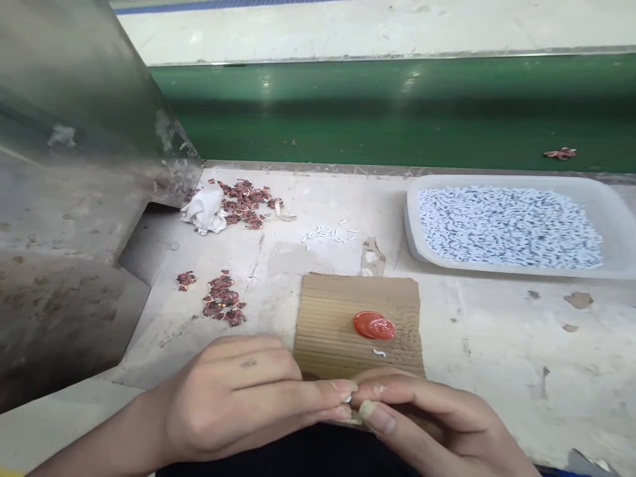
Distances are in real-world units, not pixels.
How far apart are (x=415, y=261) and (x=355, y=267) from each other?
8.0 cm

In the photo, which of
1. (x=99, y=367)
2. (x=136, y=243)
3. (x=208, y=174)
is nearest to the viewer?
(x=99, y=367)

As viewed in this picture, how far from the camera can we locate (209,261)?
10.57 inches

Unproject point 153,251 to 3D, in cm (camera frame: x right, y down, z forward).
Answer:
(-24.1, 2.5, 26.2)

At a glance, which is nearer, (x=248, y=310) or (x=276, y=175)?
(x=248, y=310)

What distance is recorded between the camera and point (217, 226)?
280 millimetres

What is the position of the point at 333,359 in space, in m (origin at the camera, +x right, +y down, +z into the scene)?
(0.016, 0.179, 0.242)

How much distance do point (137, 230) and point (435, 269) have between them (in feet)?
1.426

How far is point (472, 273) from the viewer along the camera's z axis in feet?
1.047

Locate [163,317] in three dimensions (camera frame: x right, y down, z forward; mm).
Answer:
(-196, 136, 229)

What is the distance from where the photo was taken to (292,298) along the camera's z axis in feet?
0.872

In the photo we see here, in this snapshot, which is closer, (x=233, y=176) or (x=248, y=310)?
(x=248, y=310)

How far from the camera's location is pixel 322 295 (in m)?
0.270

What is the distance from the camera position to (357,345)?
252 millimetres

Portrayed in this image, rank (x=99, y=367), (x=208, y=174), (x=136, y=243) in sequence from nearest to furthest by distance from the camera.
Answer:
(x=99, y=367) → (x=136, y=243) → (x=208, y=174)

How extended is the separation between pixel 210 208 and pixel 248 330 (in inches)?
8.40

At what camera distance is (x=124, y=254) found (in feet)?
0.828

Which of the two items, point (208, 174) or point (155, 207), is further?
point (208, 174)

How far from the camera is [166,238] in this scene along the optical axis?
274 mm

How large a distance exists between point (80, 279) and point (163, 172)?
18.2cm

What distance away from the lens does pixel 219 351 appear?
12.6 centimetres

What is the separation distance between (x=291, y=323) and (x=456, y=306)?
0.199 m

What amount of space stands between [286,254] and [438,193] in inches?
8.70
